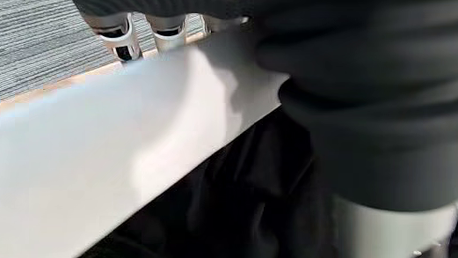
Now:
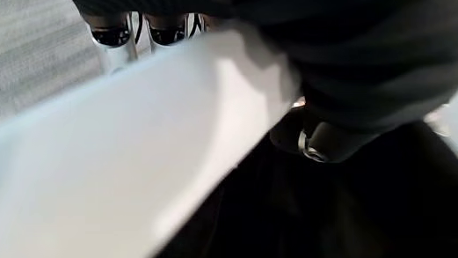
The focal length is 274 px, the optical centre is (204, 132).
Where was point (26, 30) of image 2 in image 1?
out of view
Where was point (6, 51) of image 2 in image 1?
[15, 13]
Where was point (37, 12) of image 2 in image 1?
out of view
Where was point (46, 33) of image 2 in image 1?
out of view
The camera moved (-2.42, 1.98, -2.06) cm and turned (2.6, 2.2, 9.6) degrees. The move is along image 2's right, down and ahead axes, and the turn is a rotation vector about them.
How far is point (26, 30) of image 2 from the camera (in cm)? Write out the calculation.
Match in image 1: out of view, so can't triangulate
Depth ≈ 59.5 cm
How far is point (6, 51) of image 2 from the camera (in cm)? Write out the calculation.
Match in image 1: (15, 13)
Lens distortion: small
Without the rotation = (15, 13) rotated by (-2.6, -2.2, -9.6) degrees = (-14, 58)
Disparity in x = -14 − 6 = -20 px
Pixels from centre = -14 − 204 = -218 px
Depth = (focal length × move right − pixels from centre × move ahead) / disparity = (274 × (-2.42) − (-218) × (-2.06)) / (-20) = (-663.08 − 449.08) / (-20) = -1112.16 / (-20) = 55.6 cm
